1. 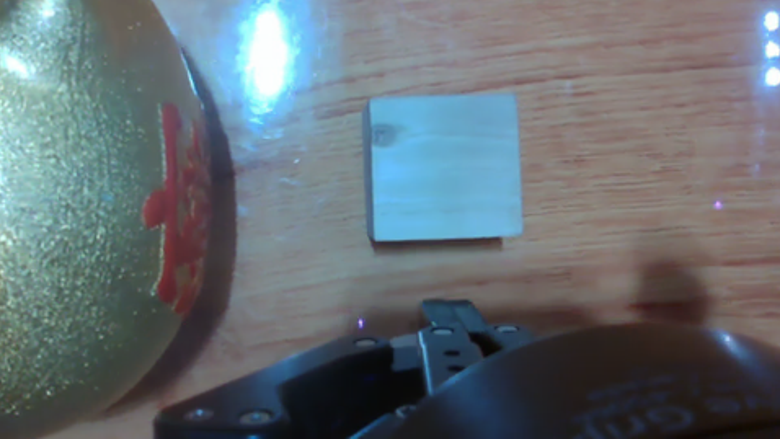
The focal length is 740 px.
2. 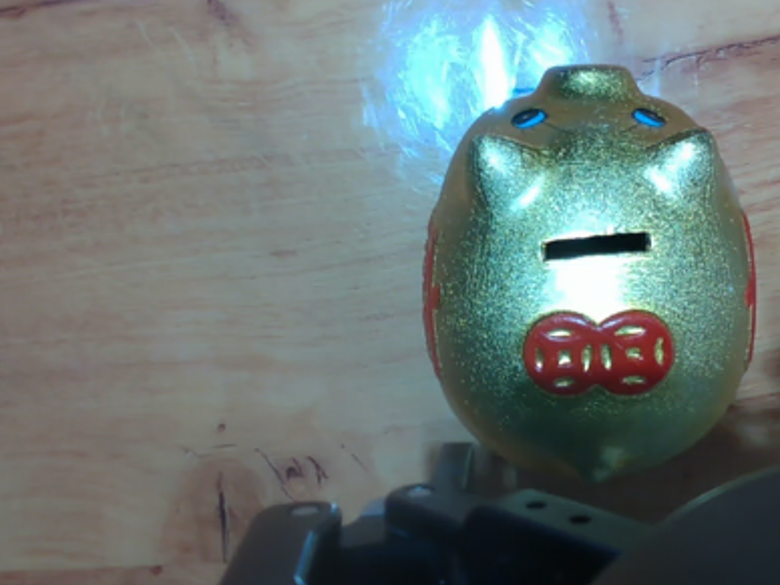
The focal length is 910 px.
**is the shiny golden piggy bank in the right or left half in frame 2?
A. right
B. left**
A

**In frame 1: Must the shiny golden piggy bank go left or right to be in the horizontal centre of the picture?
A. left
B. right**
B

